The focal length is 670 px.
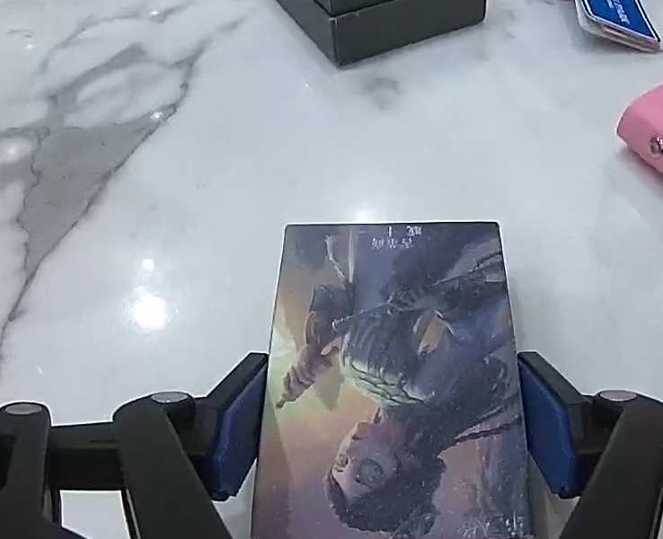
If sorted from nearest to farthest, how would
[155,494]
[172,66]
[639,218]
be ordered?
[155,494] < [639,218] < [172,66]

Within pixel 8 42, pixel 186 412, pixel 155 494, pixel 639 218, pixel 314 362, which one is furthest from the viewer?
pixel 8 42

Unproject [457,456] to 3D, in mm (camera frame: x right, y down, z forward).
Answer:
(23, 35, 122)

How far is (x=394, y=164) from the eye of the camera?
0.220 m

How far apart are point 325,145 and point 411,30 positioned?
0.070 m

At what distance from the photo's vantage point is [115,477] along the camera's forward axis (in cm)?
9.7

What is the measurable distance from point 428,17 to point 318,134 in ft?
0.241

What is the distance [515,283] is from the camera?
18.6cm

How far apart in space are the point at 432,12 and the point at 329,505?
8.11 inches

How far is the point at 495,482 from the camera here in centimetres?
11.7

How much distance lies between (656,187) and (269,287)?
12.9 cm

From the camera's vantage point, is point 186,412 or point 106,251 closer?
point 186,412

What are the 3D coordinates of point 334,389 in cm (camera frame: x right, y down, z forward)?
(0.0, 2.4, 13.4)

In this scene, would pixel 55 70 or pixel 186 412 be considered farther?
pixel 55 70

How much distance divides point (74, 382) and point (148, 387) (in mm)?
23

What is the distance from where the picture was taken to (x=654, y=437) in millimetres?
85

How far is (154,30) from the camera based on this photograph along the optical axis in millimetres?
293

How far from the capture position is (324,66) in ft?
0.856

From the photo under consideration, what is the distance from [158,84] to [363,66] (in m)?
0.085

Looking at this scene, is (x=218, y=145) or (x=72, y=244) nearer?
(x=72, y=244)

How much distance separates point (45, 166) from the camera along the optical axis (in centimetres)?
23.8

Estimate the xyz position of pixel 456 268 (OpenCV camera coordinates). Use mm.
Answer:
(28, 0, 152)

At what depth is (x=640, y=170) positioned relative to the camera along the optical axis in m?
0.209
